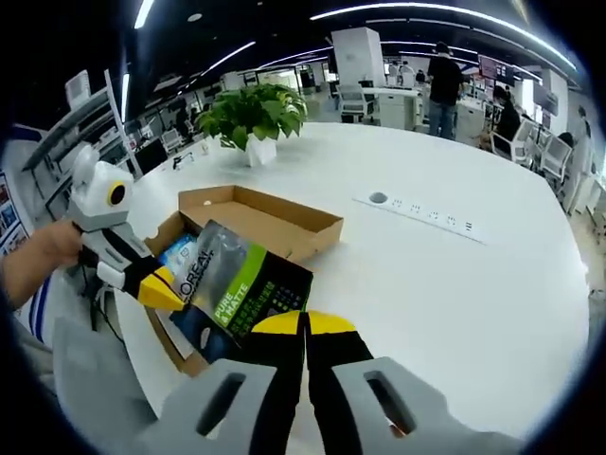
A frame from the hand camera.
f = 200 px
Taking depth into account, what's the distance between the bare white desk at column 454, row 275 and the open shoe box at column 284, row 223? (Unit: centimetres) 31.7 centimetres
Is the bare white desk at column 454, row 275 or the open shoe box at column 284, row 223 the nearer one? The bare white desk
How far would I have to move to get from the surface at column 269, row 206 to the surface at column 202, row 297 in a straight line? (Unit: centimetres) 27.2 centimetres
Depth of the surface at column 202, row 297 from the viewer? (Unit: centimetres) 15.7 centimetres
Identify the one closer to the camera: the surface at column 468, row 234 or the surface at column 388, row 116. The surface at column 468, row 234
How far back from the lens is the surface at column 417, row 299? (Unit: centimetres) 23.3 centimetres
